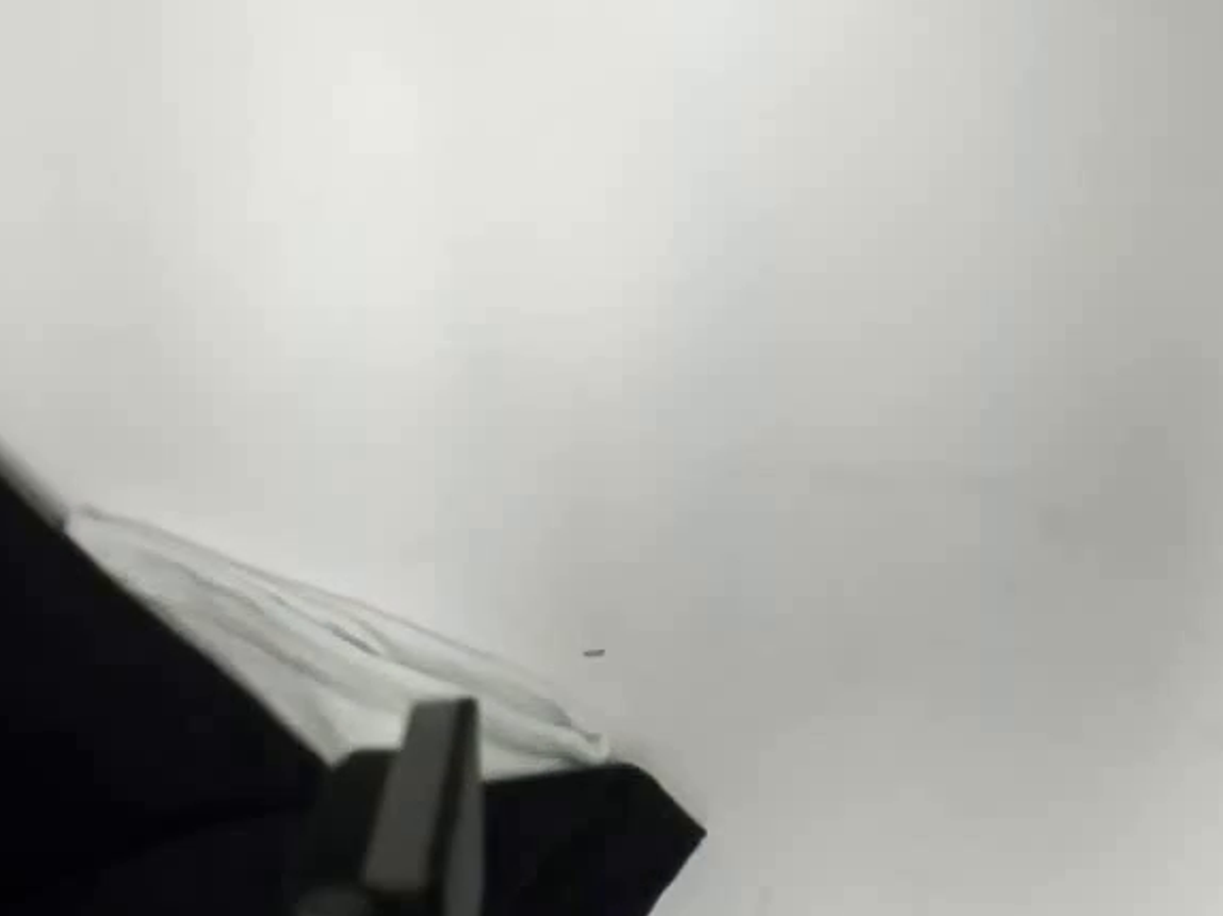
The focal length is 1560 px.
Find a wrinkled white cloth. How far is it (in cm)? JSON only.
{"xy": [335, 661], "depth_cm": 37.6}
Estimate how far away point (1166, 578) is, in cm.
35.6
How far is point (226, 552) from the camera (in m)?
0.375
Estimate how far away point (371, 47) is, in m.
0.343
